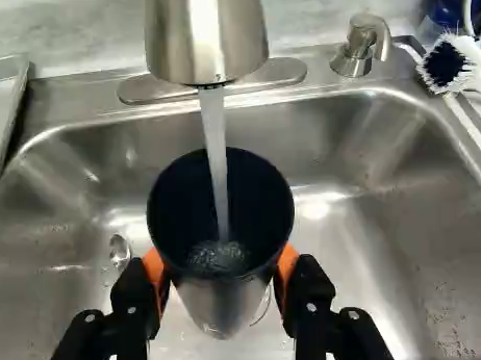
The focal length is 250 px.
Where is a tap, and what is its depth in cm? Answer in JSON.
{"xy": [205, 33], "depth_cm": 9.0}
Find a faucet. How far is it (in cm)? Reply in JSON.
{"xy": [370, 31], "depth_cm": 28.9}
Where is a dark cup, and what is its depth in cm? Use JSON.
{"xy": [186, 177], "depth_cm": 16.0}
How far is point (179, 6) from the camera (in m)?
0.089
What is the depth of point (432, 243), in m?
0.322
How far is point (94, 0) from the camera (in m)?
0.313
